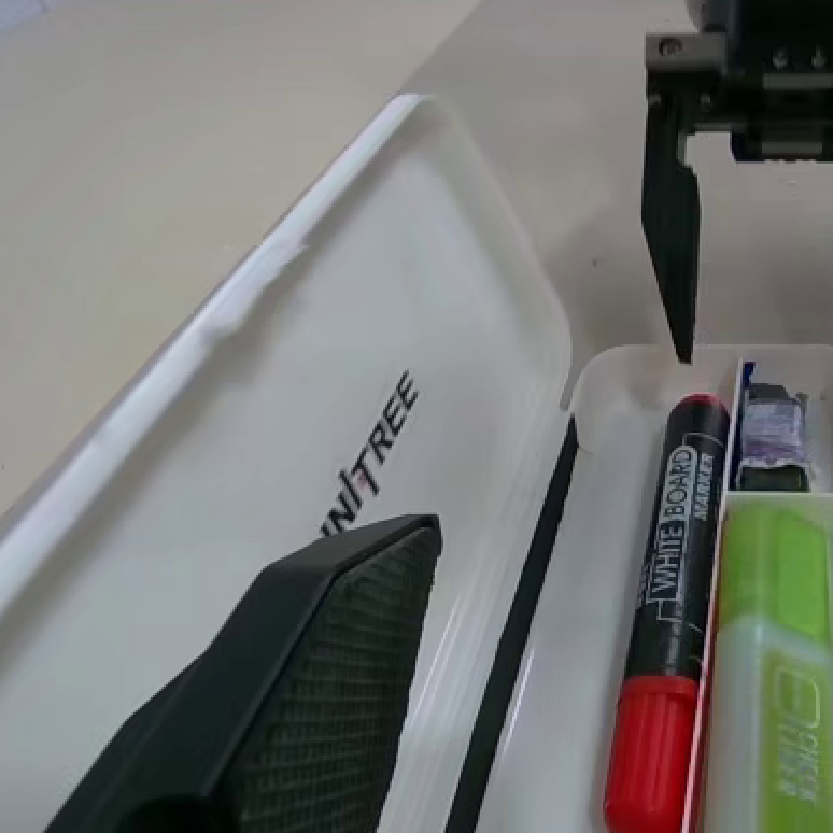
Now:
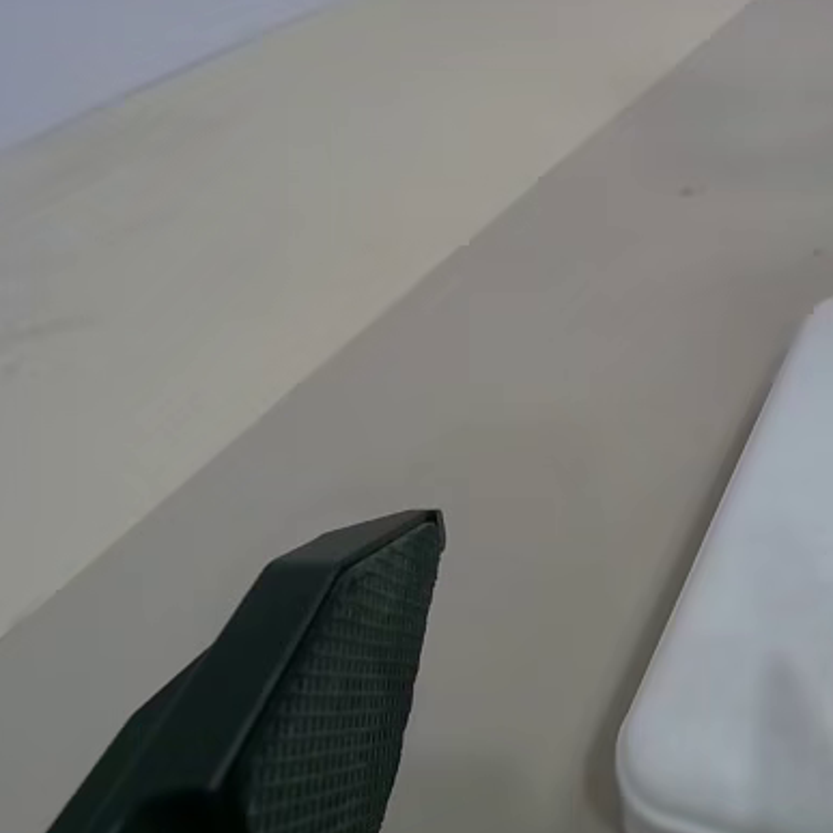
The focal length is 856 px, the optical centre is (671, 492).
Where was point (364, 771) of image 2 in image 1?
on the gripper
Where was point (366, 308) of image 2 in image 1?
[125, 373]
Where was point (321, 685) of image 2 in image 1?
on the gripper
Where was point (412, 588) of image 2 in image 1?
on the gripper
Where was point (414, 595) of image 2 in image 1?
on the gripper
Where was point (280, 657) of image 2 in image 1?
on the gripper
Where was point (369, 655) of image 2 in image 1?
on the gripper
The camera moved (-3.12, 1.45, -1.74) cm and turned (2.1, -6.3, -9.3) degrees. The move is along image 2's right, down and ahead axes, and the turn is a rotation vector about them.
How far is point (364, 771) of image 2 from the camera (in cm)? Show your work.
Same point in image 1: it moves with the camera, so can't triangulate
Depth by eye ≈ 7.6 cm
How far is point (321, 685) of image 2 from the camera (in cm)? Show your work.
Same point in image 1: it moves with the camera, so can't triangulate
Depth by eye ≈ 6.8 cm
